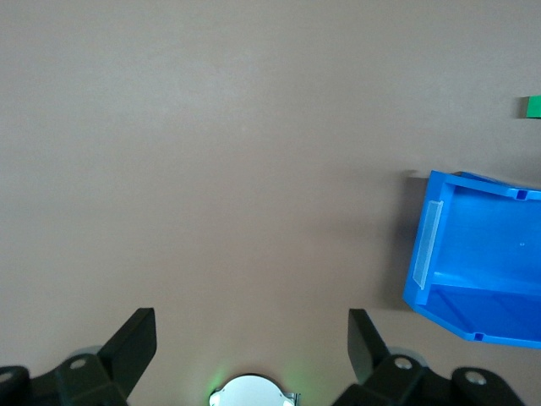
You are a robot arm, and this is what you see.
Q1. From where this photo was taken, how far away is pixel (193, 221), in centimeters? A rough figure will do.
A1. Around 61 centimeters.

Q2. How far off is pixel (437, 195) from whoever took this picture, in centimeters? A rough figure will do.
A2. Around 51 centimeters.

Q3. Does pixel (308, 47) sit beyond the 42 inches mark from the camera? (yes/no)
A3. No.

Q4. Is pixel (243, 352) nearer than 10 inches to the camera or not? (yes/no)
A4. No.

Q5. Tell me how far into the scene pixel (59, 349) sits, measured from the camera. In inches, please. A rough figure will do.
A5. Around 28 inches.

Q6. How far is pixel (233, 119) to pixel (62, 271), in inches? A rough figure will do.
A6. Around 18 inches.

